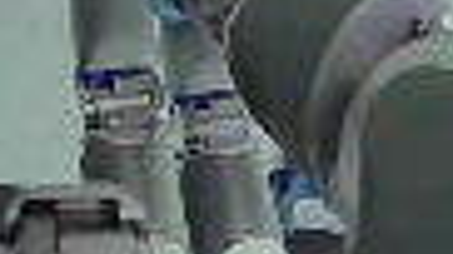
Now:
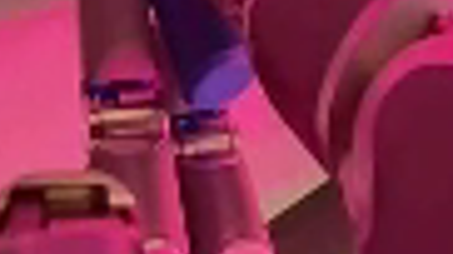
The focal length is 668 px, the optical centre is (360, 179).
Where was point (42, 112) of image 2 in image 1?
hidden
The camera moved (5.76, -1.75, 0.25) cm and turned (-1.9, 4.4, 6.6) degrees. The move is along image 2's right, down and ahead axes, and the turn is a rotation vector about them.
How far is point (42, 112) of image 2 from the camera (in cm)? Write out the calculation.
In image 1: hidden, so can't triangulate
Estimated depth ≈ 18.8 cm
